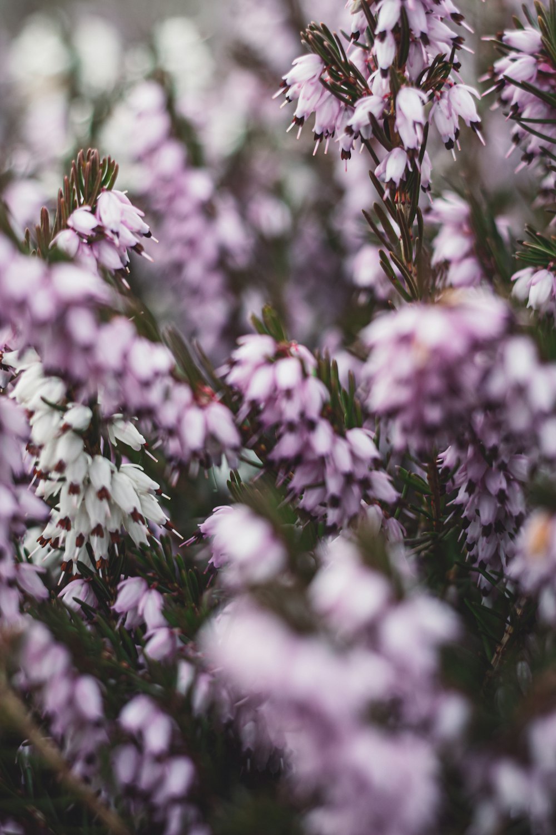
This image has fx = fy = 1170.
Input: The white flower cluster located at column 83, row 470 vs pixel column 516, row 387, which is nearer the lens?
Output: pixel column 516, row 387
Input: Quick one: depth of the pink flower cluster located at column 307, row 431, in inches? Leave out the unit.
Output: 5.7
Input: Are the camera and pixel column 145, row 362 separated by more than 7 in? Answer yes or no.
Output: no
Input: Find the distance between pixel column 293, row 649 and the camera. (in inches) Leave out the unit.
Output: 4.6
